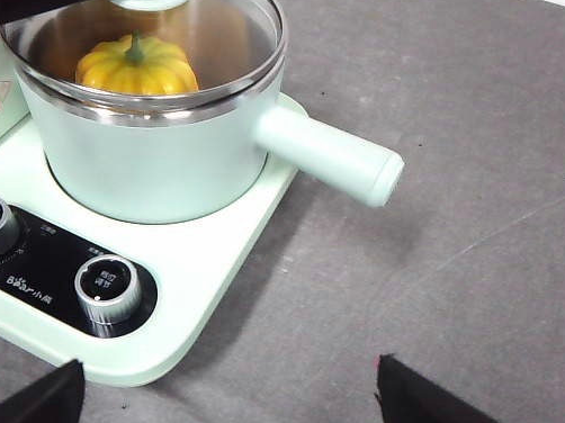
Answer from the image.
For alignment with the glossy yellow pumpkin, the direction of travel is left.
To face the glossy yellow pumpkin head-on, the arm should shift in its camera frame up.
